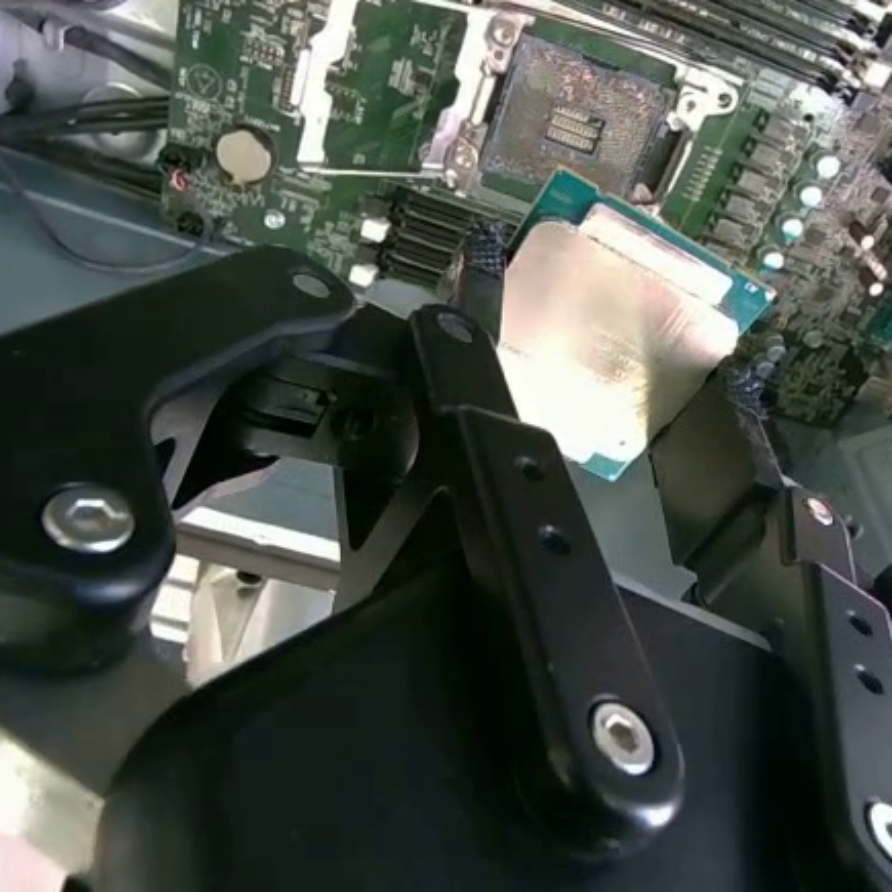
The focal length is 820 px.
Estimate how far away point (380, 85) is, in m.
0.291
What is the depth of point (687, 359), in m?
0.148
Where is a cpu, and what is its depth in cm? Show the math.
Location: (624, 343)
Edges: (505, 272), (697, 391)
Apparent size = √((697 − 505)² + (391 − 272)²) = 226 px
Actual size ≈ 4.2 cm
Depth = focal length × actual size / apparent size = 820 × 4.2 / 226 = 15.2 cm
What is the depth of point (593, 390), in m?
0.152
